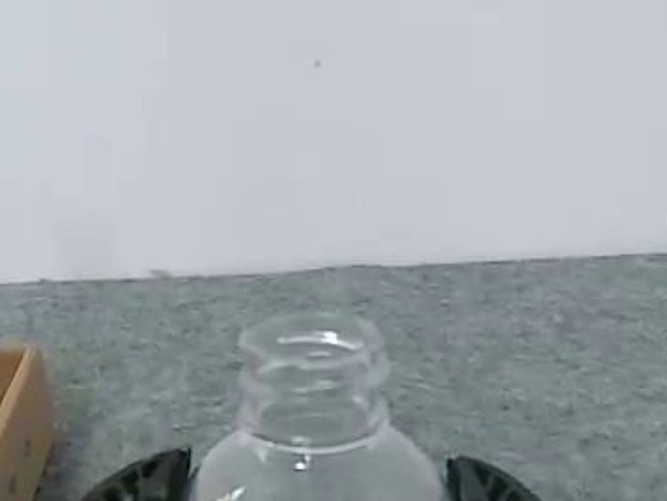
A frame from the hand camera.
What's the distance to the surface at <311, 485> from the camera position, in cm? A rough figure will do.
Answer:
11 cm
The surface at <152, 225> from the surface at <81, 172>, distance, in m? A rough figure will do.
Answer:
0.05 m
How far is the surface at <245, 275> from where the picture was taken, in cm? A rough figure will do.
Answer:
52 cm
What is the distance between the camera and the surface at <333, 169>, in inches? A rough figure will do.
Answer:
19 in
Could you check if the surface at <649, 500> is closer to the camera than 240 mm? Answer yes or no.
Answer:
No
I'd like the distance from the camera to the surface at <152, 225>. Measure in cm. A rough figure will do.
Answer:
50 cm
